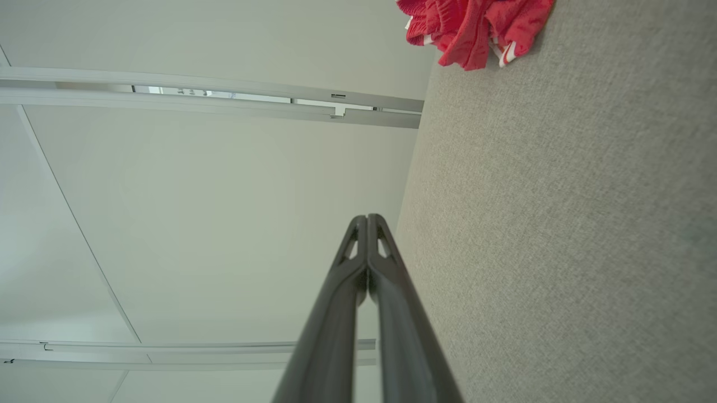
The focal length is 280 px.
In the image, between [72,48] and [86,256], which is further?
[86,256]

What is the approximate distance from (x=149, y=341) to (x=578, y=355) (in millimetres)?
1422

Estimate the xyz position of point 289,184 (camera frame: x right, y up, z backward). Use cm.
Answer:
(-19.4, 4.2, -78.9)

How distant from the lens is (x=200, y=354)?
1.113 meters

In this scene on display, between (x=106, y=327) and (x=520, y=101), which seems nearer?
(x=520, y=101)

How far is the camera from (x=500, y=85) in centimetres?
21.6

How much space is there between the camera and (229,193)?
0.786m

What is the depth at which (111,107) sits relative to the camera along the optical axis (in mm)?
640

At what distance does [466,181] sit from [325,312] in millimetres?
225

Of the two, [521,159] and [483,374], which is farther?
[483,374]

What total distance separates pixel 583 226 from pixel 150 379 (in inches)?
60.29

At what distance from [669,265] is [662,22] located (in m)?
0.104

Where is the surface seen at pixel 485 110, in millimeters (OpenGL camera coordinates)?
(108, 76, -236)

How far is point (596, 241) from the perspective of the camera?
5.50 inches

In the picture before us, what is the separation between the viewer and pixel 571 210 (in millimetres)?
154

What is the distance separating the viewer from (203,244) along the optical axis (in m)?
0.867

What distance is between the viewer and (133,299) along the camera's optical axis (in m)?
0.960

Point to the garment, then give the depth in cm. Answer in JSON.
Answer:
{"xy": [476, 25], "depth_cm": 19.3}
